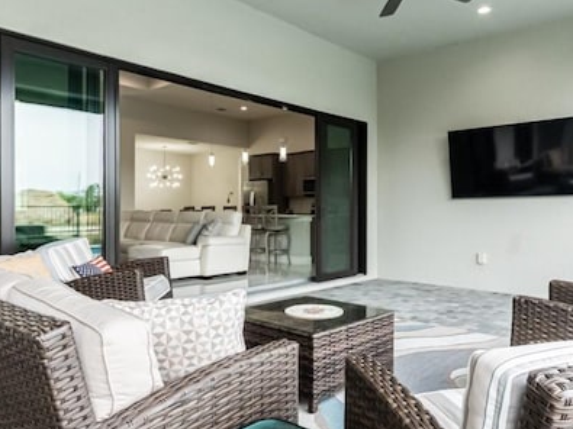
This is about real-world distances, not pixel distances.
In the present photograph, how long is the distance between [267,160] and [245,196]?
1226 millimetres

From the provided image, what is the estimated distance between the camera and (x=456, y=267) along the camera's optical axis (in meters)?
5.72

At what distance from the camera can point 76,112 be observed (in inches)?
152

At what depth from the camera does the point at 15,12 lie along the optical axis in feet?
11.3

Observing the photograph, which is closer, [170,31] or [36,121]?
[36,121]

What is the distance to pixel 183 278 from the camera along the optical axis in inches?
263

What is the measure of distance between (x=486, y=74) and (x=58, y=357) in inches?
223

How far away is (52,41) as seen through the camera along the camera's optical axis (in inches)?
143

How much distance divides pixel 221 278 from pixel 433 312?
11.3 ft

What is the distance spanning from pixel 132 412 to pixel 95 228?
3123 millimetres

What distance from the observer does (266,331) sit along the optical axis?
8.22 ft

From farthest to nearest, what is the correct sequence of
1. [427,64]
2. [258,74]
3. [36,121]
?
[427,64] → [258,74] → [36,121]

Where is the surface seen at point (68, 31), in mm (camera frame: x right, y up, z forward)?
(-1604, 1369, 3709)

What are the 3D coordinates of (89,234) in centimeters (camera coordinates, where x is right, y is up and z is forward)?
(-154, -15, 392)

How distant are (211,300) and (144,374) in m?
0.28

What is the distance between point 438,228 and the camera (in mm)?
5918

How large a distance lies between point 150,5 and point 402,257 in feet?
13.7

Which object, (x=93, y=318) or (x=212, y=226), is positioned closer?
(x=93, y=318)

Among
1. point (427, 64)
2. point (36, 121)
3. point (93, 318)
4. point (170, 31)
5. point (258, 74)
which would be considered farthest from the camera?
point (427, 64)

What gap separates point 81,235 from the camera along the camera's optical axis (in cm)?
389

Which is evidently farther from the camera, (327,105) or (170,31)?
(327,105)

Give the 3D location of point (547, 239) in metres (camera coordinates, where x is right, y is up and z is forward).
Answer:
(2.90, -0.28, 5.01)

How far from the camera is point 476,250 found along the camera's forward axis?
5.56 metres
